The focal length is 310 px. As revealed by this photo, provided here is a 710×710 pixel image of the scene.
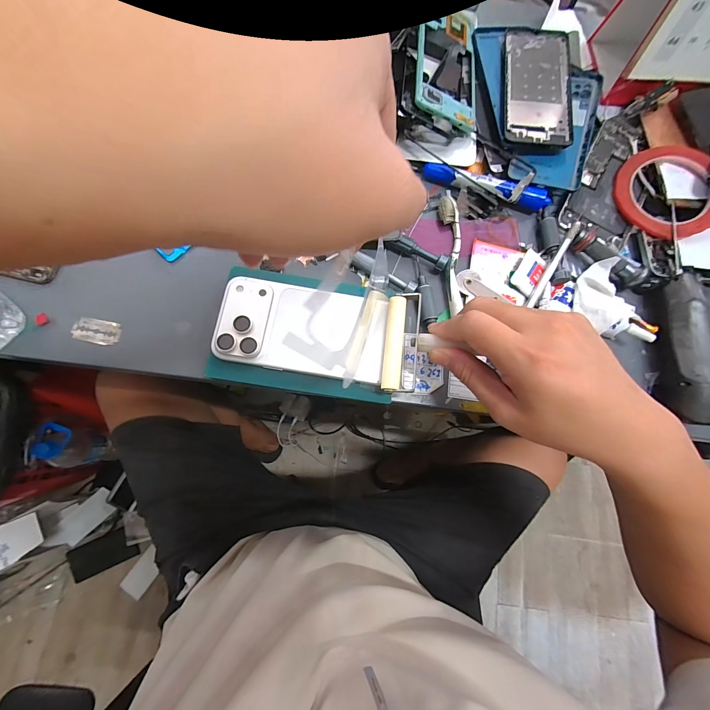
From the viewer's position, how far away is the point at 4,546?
699 mm

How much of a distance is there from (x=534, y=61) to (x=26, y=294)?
589mm

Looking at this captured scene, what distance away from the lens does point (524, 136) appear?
33.7cm

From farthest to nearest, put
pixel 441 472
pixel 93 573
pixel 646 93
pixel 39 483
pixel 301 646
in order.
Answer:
pixel 93 573 > pixel 39 483 > pixel 441 472 > pixel 646 93 > pixel 301 646

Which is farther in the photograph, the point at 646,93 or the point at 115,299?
the point at 646,93

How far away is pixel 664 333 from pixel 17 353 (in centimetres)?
60.4

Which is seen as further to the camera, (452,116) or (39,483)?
(39,483)

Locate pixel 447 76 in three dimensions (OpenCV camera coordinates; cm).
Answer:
(10.6, -31.9, 35.6)

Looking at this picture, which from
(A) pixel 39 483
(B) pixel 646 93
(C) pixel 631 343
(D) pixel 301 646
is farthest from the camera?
(A) pixel 39 483

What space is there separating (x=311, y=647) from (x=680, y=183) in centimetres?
56.0

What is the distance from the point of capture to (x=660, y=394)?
0.303 metres

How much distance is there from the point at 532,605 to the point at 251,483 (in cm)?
94.9

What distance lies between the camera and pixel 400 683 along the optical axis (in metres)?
0.207

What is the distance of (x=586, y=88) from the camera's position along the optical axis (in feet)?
1.188

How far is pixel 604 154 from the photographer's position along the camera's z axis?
357 millimetres

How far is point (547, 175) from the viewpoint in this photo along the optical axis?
342 mm

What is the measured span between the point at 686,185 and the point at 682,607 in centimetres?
40.8

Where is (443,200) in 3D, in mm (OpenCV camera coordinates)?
(94, -162, 327)

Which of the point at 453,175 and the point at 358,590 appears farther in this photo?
the point at 453,175

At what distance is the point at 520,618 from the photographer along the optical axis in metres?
0.896

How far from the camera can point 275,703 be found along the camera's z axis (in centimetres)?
16.8

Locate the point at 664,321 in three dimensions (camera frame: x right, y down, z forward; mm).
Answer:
(306, -33, 307)

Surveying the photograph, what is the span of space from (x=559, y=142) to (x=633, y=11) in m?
0.177
